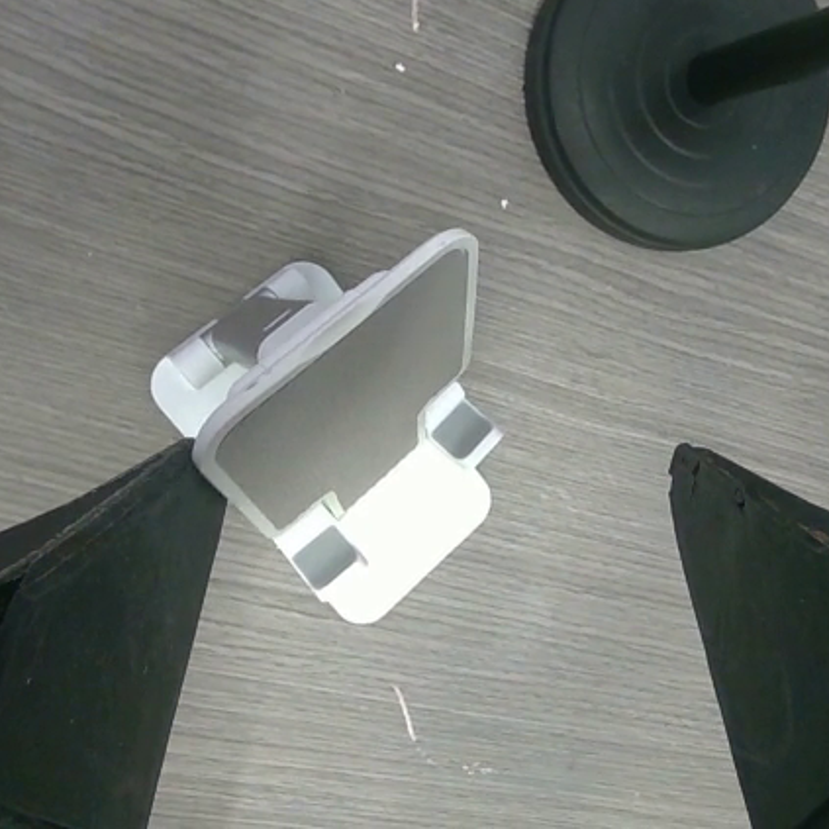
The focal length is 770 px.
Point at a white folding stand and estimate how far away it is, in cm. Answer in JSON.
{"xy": [377, 412], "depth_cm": 17.3}
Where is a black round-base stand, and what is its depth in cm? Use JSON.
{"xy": [673, 173], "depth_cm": 25.6}
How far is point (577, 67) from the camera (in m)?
0.246
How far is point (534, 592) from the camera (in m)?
0.285
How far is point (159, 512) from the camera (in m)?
0.116
